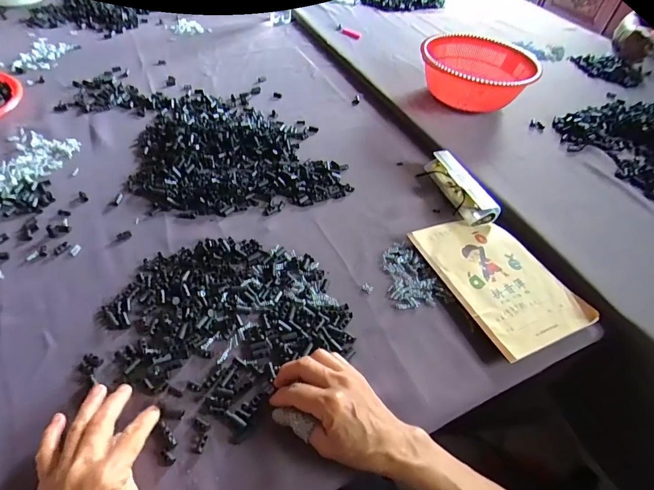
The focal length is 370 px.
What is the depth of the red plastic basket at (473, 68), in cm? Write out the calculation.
Edges: (424, 71), (542, 71)
Real span ≈ 24.7 cm
Span in pixels = 542 − 424 = 118 px
Depth = focal length × real span ÷ span in pixels = 370 × 24.7 ÷ 118 = 77.4 cm
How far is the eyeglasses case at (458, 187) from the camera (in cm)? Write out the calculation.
Edges: (432, 153), (496, 220)
Real span ≈ 14.5 cm
Span in pixels = √((496 − 432)² + (220 − 153)²) = 93 px
Depth = focal length × real span ÷ span in pixels = 370 × 14.5 ÷ 93 = 57.7 cm
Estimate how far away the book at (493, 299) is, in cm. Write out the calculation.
Edges: (408, 234), (598, 319)
Real span ≈ 27.2 cm
Span in pixels = √((598 − 408)² + (319 − 234)²) = 208 px
Depth = focal length × real span ÷ span in pixels = 370 × 27.2 ÷ 208 = 48.4 cm
